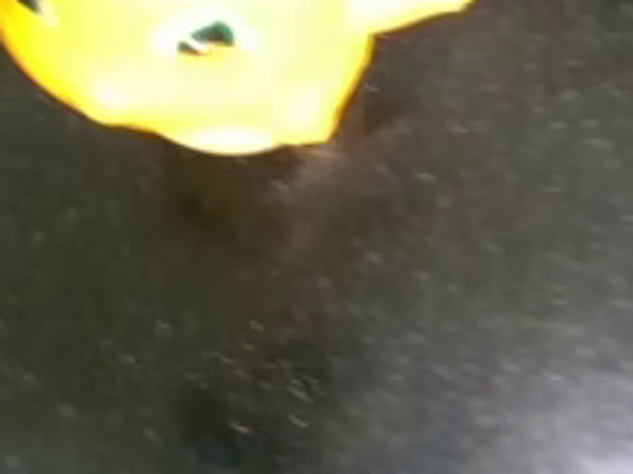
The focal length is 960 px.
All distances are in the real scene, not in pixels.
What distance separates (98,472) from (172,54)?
151 mm

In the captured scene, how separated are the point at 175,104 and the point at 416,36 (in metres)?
0.14

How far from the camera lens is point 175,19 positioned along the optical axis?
0.444 feet

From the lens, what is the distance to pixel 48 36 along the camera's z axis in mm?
141

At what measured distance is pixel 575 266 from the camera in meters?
0.26

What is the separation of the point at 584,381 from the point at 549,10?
10.3cm

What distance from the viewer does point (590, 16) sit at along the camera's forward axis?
0.27 meters

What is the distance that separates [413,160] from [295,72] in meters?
0.11

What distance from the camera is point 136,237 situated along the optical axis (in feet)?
0.86

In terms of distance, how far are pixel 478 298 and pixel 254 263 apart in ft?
0.20

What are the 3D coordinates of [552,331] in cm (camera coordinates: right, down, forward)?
(6.3, 2.5, 25.9)

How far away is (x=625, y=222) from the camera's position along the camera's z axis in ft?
0.86

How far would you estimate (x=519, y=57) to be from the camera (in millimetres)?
267

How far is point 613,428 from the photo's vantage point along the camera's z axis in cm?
25.6

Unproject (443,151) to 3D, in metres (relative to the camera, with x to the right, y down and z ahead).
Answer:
(0.035, -0.024, 0.265)

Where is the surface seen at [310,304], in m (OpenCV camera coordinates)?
(-0.002, 0.018, 0.260)

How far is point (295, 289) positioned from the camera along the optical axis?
0.856ft

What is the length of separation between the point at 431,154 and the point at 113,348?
0.10 meters
